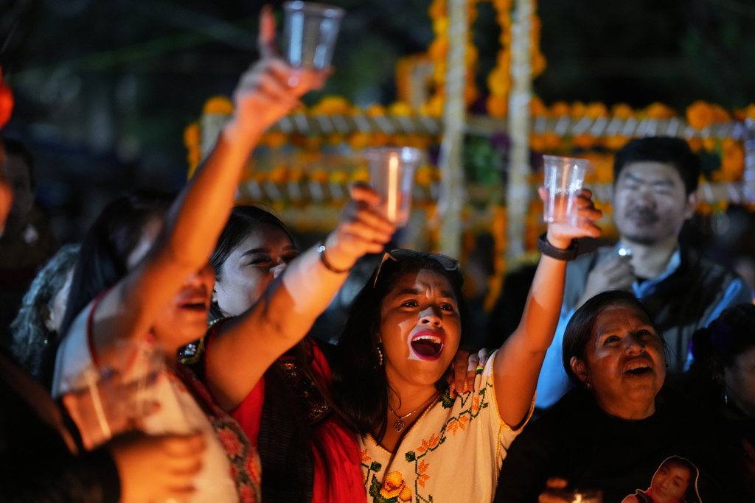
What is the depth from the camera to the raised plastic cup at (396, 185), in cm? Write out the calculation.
Edge pixels: (396, 146), (396, 225)
True size across the view ≈ 11.6 cm
Size in the image = 225 − 146 = 79 px
Focal length ≈ 1780 px
Depth = focal length × true size ÷ size in the image = 1780 × 11.6 ÷ 79 = 261.4 cm
